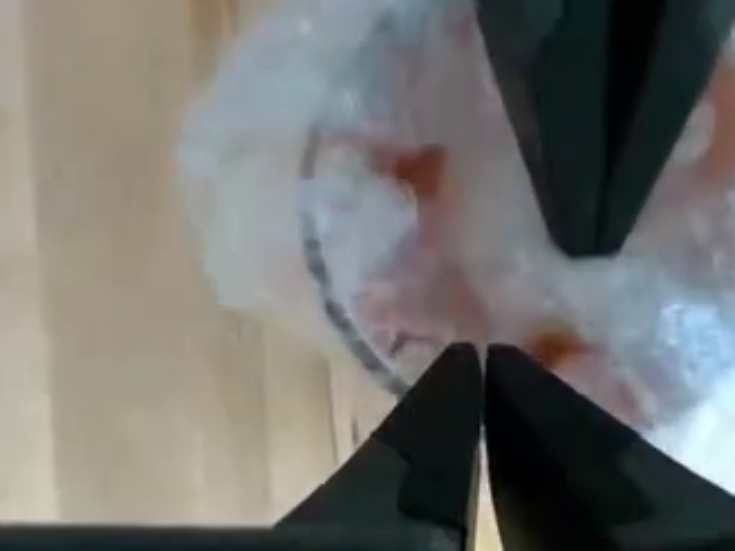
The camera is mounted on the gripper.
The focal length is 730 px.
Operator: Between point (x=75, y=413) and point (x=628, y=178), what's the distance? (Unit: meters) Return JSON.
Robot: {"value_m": 0.193}
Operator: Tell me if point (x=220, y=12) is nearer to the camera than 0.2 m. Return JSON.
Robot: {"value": false}
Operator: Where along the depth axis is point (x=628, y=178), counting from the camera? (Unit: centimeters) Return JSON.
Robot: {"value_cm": 10.8}
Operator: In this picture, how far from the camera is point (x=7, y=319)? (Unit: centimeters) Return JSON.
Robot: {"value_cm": 23.9}
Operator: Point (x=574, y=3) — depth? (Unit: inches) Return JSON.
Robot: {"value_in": 3.7}
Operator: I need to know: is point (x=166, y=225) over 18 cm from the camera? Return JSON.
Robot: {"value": true}
